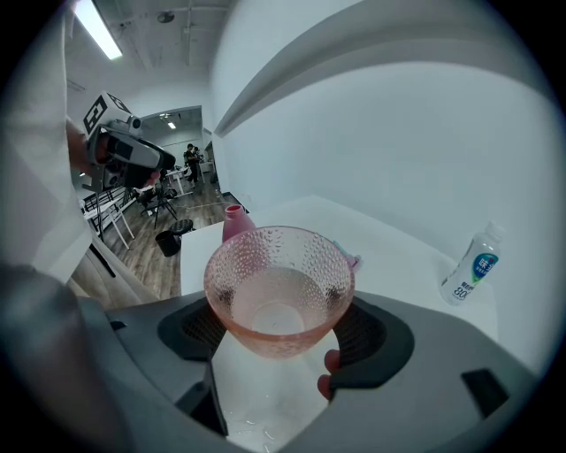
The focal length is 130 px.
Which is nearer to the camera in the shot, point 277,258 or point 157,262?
point 277,258

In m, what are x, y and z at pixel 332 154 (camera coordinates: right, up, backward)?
(0.249, 0.329, -0.560)

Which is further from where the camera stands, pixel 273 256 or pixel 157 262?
pixel 157 262

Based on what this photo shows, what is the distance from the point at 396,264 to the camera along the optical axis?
0.254 m

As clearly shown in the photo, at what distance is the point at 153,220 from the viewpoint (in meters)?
2.258

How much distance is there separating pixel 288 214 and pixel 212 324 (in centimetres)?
44.8

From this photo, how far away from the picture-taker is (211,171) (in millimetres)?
4659

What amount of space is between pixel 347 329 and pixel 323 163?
69.8 cm

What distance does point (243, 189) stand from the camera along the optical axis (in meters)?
2.010

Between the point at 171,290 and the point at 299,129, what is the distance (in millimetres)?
1680

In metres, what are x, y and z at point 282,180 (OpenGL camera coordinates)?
(0.029, 0.337, -1.002)

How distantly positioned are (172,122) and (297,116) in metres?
5.750

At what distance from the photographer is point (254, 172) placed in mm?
1458

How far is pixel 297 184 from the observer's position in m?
0.859

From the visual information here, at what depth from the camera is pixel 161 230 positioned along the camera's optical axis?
1.930 meters

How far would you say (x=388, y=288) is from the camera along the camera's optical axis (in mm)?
208

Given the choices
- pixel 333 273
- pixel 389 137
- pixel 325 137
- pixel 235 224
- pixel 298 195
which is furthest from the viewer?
pixel 298 195

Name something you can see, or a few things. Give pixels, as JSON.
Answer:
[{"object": "pink dimpled glass cup", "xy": [279, 287]}]
